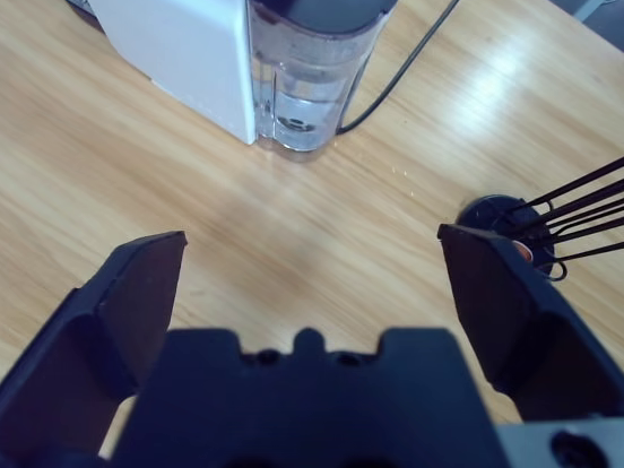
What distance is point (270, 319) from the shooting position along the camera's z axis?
0.314m

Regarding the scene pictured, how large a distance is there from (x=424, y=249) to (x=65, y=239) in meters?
0.350

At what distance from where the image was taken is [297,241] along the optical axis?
0.337m

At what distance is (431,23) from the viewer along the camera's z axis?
426 millimetres

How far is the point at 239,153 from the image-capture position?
0.352m

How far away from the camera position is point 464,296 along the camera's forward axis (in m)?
0.104

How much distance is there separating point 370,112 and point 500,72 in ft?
0.596

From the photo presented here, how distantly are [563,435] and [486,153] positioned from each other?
0.401 m

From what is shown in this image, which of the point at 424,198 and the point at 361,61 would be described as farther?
the point at 424,198

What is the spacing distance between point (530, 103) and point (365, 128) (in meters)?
0.214

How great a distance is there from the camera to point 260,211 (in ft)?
1.114

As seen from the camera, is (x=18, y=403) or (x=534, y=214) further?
(x=534, y=214)

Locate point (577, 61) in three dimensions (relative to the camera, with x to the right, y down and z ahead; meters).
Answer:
(0.345, -0.224, 0.442)

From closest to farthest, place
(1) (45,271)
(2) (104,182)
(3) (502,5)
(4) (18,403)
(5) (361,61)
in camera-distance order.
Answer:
(4) (18,403) → (5) (361,61) → (1) (45,271) → (2) (104,182) → (3) (502,5)

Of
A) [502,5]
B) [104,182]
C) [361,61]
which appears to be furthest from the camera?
[502,5]

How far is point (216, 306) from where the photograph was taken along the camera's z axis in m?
0.310

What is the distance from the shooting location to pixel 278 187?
34.9 centimetres

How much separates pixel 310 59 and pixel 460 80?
27.5 centimetres

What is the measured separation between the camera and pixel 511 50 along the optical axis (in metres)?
0.433

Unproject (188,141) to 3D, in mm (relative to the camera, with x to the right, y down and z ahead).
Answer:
(-127, -95, 348)

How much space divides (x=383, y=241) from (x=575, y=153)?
0.270 m

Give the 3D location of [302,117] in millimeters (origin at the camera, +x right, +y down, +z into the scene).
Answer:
(-8, -99, 289)

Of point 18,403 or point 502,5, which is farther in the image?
point 502,5
